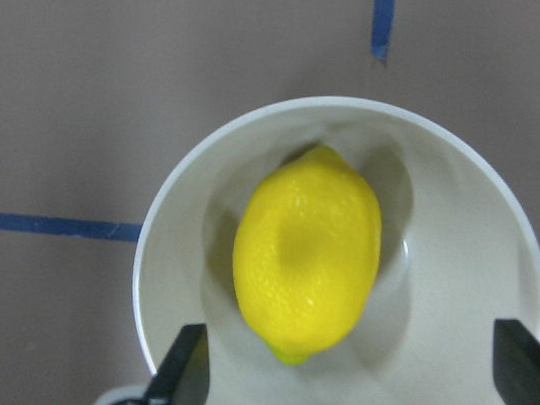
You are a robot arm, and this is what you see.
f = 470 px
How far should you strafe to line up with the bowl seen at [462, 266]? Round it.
With respect to the gripper tips, the lateral displacement of the bowl seen at [462, 266] is 6 cm to the right.

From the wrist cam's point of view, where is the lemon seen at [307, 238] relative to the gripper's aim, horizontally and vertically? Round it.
The end effector points straight at the lemon seen at [307, 238] after shifting 1 cm to the left and 2 cm up.

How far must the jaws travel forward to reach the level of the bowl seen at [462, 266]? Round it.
Moving straight along its axis, the tool tip reaches the level of the bowl seen at [462, 266] after 7 cm.

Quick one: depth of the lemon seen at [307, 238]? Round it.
In this image, the depth of the lemon seen at [307, 238] is roughly 20 cm.

